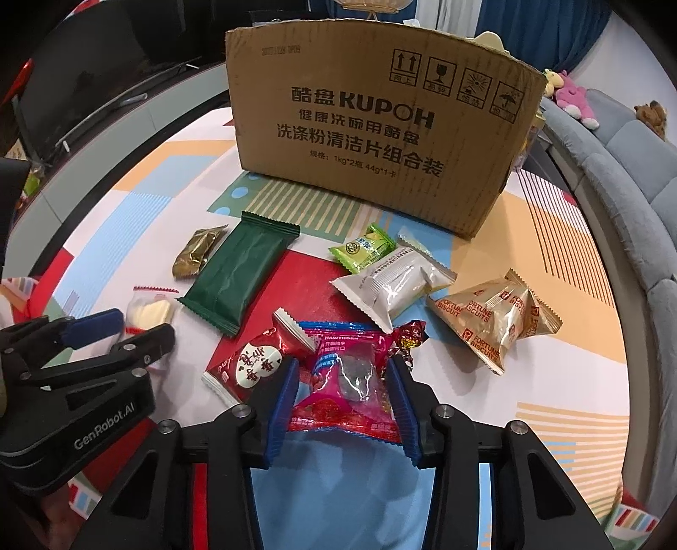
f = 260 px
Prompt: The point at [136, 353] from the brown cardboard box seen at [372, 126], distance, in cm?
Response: It comes to 19.4 centimetres.

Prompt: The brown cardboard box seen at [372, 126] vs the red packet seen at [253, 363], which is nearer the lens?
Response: The red packet is in front.

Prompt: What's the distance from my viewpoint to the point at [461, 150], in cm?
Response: Around 13.8 centimetres.

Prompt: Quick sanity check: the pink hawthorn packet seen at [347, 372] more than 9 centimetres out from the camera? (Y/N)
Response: Y.

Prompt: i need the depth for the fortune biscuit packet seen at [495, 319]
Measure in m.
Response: The camera is 0.127 metres from the fortune biscuit packet seen at [495, 319].

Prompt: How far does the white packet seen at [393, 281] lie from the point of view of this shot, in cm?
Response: 14.4 centimetres.

